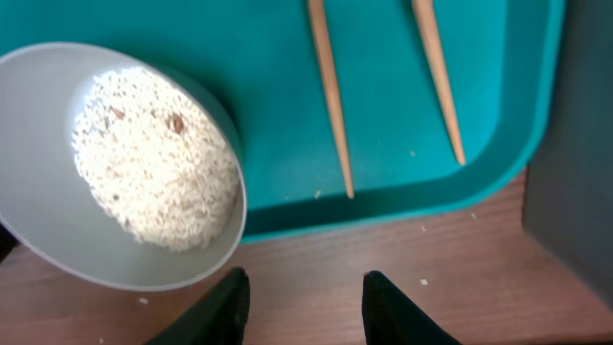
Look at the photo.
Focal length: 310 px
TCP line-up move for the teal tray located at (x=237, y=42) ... Left: 33 mm, up: 63 mm.
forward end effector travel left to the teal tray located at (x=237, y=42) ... 91 mm.
